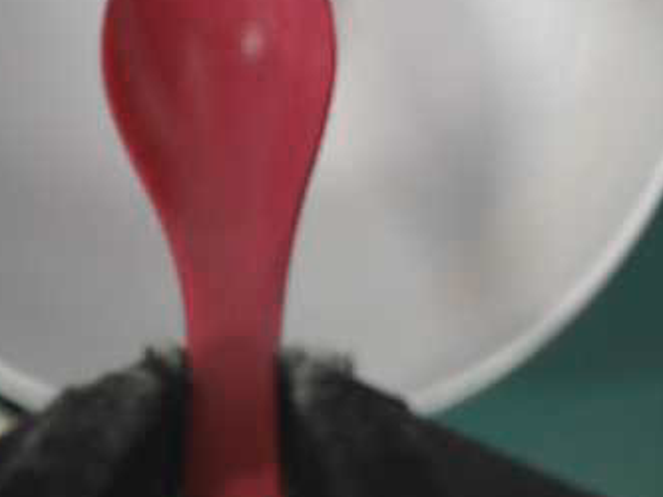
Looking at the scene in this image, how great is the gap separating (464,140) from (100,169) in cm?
7.2

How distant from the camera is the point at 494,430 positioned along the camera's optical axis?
0.280 meters

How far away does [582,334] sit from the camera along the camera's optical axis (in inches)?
10.75

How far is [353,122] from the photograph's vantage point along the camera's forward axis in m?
0.263

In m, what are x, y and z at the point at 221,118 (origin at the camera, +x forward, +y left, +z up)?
(0.175, 0.015, 0.018)

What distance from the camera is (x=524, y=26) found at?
245mm

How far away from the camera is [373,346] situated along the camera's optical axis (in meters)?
0.232

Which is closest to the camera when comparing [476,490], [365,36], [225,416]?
[476,490]

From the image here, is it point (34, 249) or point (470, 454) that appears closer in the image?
point (470, 454)

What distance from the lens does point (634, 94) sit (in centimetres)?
21.8

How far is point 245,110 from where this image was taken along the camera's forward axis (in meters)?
0.176

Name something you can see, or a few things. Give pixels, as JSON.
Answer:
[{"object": "spoon", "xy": [216, 46]}]

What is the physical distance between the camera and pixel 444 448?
4.31 inches

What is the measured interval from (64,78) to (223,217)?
0.098 meters

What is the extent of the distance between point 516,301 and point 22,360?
86mm

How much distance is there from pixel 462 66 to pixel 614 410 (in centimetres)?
8.0

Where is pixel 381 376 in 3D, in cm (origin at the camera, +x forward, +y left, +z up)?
(22.5, -0.9, -2.2)

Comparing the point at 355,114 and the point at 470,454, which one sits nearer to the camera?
the point at 470,454
